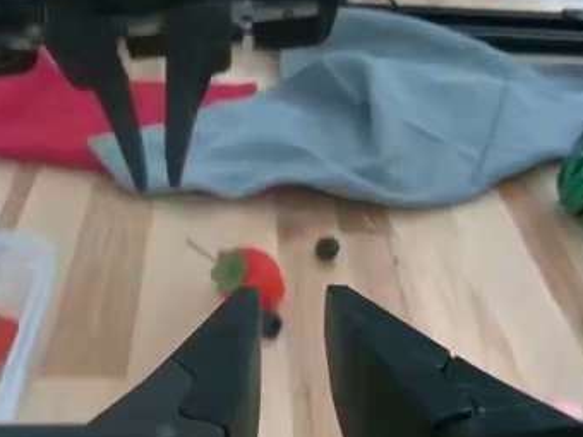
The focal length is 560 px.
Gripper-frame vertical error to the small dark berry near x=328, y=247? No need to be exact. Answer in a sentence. Shift 10 centimetres down.
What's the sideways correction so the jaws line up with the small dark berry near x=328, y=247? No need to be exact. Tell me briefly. Just about 5 centimetres right.
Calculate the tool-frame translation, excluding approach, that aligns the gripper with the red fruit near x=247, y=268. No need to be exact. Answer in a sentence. The gripper should go 1 centimetre left and 9 centimetres down.
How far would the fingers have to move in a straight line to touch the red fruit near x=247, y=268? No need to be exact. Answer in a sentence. The red fruit near x=247, y=268 is 21 centimetres away.
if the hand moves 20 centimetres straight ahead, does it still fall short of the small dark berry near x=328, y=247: yes
